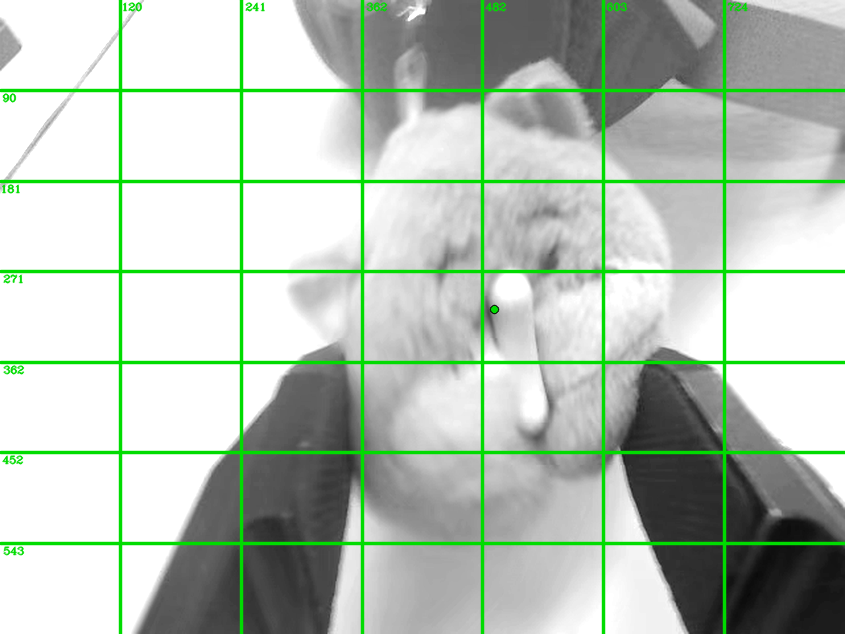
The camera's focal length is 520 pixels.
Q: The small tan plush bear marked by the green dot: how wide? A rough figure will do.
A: The small tan plush bear marked by the green dot: about 6 centimetres.
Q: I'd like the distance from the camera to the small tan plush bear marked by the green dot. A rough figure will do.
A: The depth is 8 centimetres.
